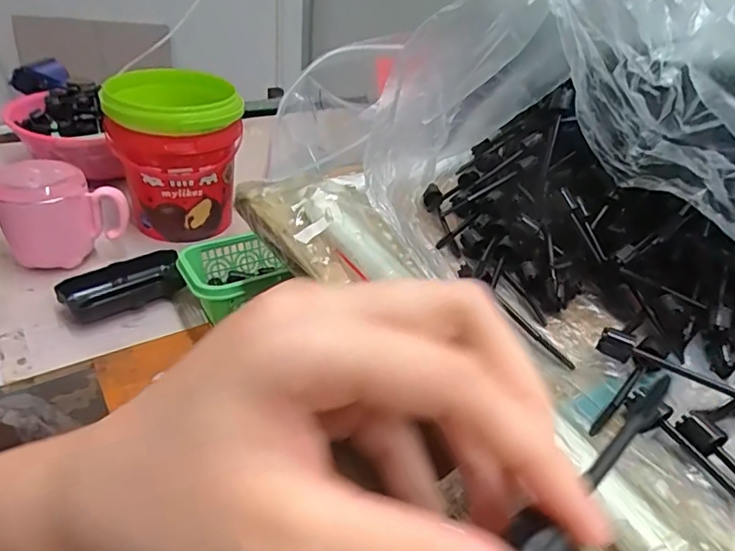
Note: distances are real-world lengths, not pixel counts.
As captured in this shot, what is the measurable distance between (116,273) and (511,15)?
0.40 m

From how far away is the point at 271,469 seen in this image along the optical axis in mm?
107

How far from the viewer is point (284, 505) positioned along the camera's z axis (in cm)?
10.5

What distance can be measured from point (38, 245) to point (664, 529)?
1.724 feet

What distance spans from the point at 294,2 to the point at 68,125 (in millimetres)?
1140

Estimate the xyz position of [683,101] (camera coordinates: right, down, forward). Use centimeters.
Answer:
(17.3, -9.5, 28.1)

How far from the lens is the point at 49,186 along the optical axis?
0.46 m

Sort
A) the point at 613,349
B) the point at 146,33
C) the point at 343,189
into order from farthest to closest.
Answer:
1. the point at 146,33
2. the point at 343,189
3. the point at 613,349

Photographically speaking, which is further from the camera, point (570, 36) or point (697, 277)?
point (697, 277)

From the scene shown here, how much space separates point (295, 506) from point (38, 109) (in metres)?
0.70

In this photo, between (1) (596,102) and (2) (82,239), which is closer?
(1) (596,102)

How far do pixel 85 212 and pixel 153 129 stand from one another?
106 mm

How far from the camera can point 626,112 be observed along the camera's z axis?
319mm

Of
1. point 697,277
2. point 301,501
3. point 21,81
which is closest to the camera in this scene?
point 301,501

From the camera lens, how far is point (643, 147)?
1.045ft

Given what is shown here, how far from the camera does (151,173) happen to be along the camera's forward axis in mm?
512

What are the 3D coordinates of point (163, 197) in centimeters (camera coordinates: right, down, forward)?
(-21.1, -8.1, 53.0)

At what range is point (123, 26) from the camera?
148.6cm

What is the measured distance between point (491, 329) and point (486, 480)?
0.129 ft

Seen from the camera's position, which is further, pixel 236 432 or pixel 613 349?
pixel 613 349

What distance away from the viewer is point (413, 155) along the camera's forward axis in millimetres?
362

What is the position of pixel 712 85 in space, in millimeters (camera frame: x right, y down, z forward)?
(174, -96, 259)

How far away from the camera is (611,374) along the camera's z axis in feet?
0.83
